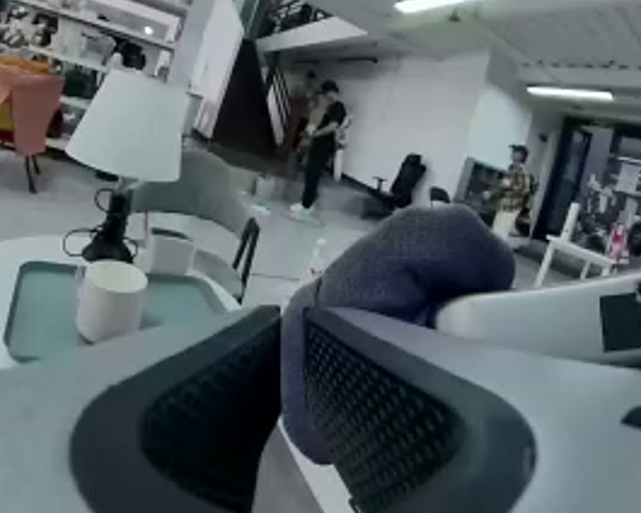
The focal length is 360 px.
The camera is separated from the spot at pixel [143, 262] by 66.7 cm.
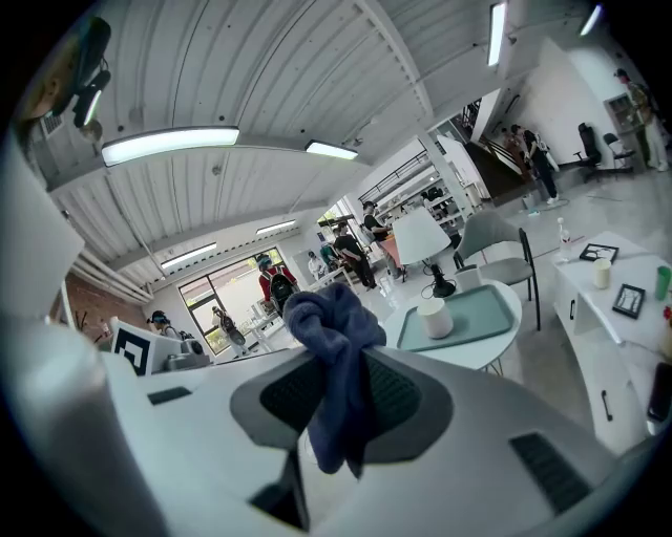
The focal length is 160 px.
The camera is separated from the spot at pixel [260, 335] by 182.4 cm.
